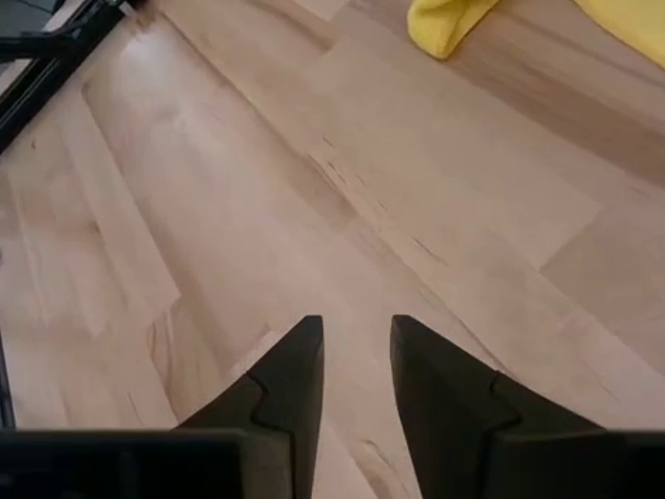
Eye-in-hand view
Prompt: How far back from the lens is the point at (162, 424)? A rough figure will do.
Response: Measured from the camera, the point at (162, 424) is 31 cm away.

Prompt: Find the depth of the point at (478, 416). A rough figure will do.
Response: The camera sees the point at (478, 416) at a depth of 6 cm.

Prompt: Where along the depth axis is the point at (482, 471), counting from the camera? A rough figure will do.
Response: By my estimate, the point at (482, 471) is 6 cm from the camera.

Prompt: the depth at the point at (454, 203)? A rough figure will do.
Response: The distance from the camera to the point at (454, 203) comes out to 27 cm.

Prompt: From this vantage point, how far off is the point at (301, 105)? A rough figure will do.
Response: The depth at the point at (301, 105) is 36 cm.

Prompt: What's the camera's distance to the point at (326, 141)? A rough figure will do.
Response: The camera is separated from the point at (326, 141) by 34 cm.

Prompt: Does the gap between the lens and the point at (333, 78) exceed 70 cm?
Response: no

